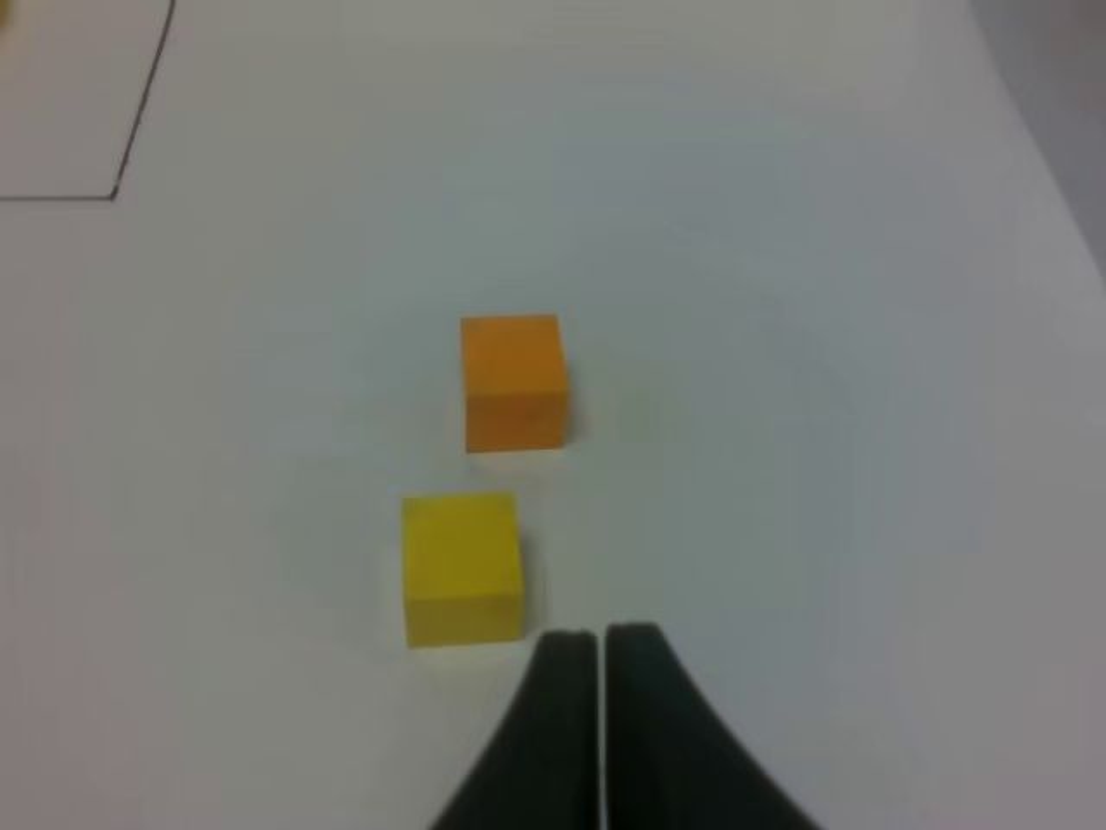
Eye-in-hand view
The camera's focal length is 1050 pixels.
The orange cube at (514, 379), length end to end?
1: 105 mm
2: 192 mm
3: 57 mm
3
What is the depth value of the orange cube at (514, 379)?
1: 1594 mm
2: 410 mm
3: 809 mm
2
Teleop here, how wide is the yellow cube at (460, 568) so I can set the jaws?
1: 40 mm
2: 18 mm
1
How wide should I open the fingers to get around the orange cube at (514, 379)?
1: 26 mm
2: 41 mm
2
Give the 3D distance separating the orange cube at (514, 379) and the yellow cube at (460, 568).
1: 46 mm
2: 162 mm
3: 86 mm
3
